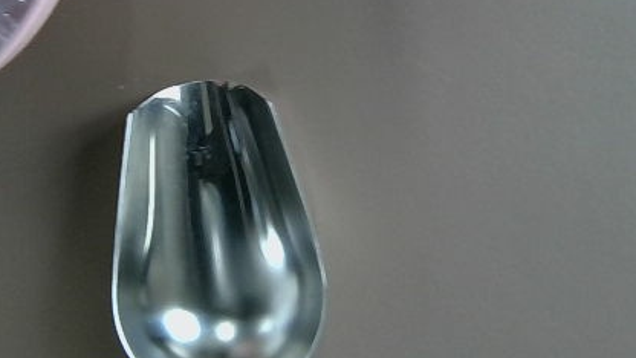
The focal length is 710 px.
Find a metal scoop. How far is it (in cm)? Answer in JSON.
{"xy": [219, 285], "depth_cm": 33.8}
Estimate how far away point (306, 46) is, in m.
0.354
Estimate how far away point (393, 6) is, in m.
0.351
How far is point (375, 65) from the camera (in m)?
0.353
